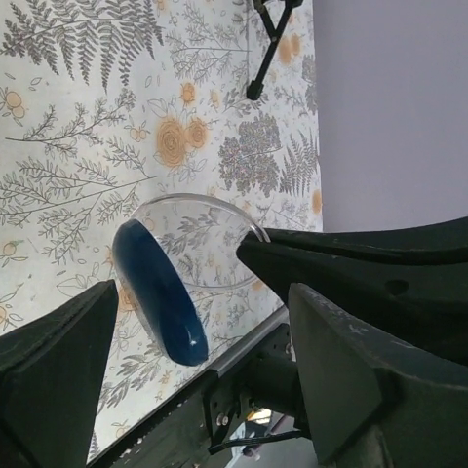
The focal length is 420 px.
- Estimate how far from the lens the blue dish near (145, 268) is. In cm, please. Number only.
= 17.5
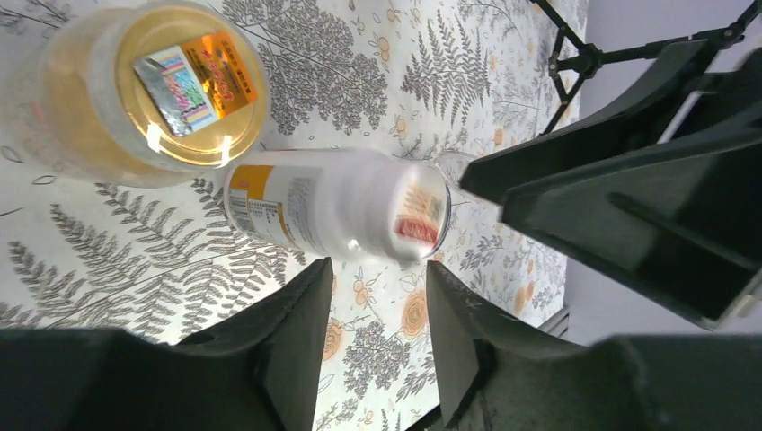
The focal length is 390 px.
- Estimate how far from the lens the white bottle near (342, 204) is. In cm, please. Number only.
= 14.7
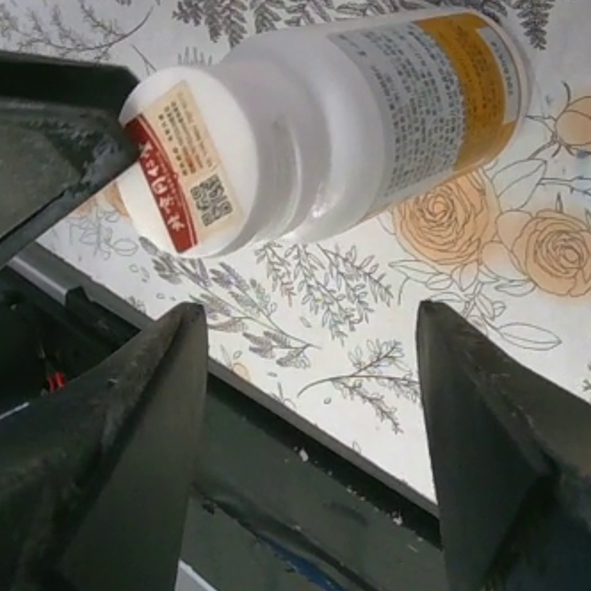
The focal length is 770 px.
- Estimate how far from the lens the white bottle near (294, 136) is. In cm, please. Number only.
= 15.3
